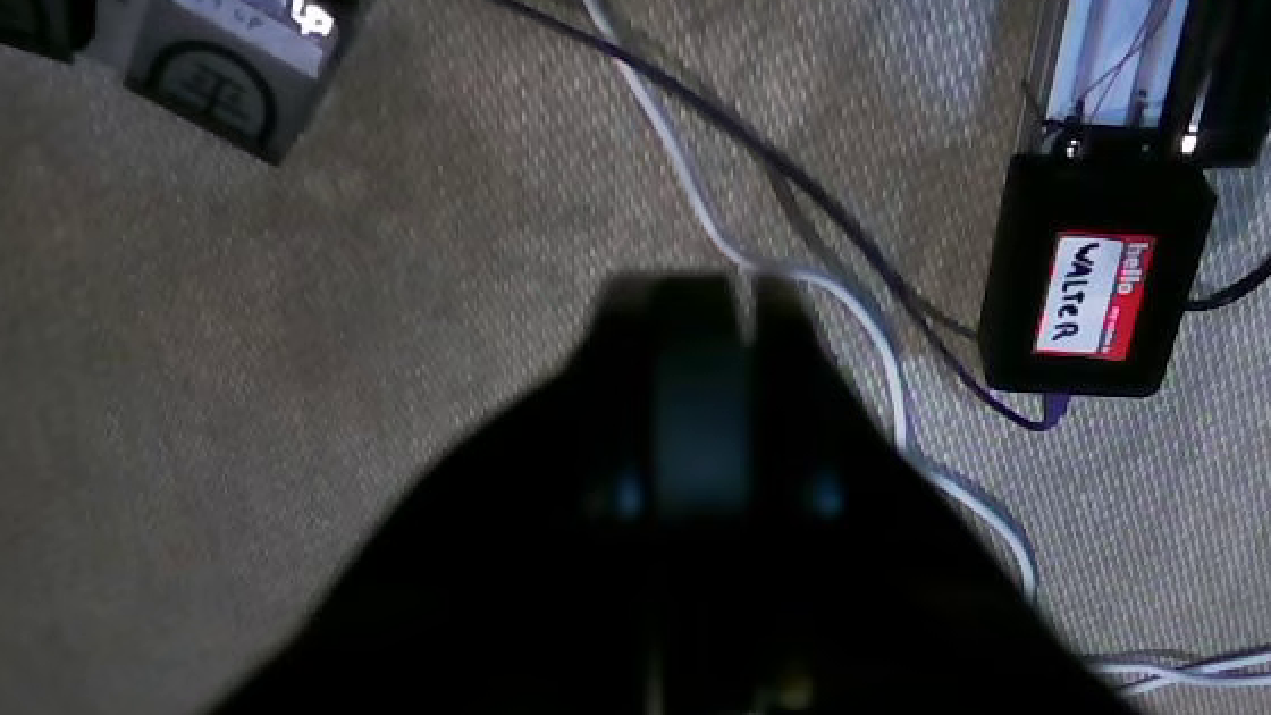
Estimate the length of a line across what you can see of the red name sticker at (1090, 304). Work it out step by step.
Physical size ≈ 7.2 cm
Edge pixels: (1080, 355), (1105, 237)
Apparent size = √((1105 - 1080)² + (355 - 237)²) = 121 px
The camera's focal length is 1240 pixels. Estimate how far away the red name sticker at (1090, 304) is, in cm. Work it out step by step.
Depth = focal length · physical size / apparent size = 1240 · 7.2 / 121 = 73.8 cm
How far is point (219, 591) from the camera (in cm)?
96.0
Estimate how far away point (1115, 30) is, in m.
0.641
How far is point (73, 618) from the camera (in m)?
0.988
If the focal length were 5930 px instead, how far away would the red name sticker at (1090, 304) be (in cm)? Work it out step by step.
Depth = focal length · physical size / apparent size = 5930 · 7.2 / 121 = 352.9 cm
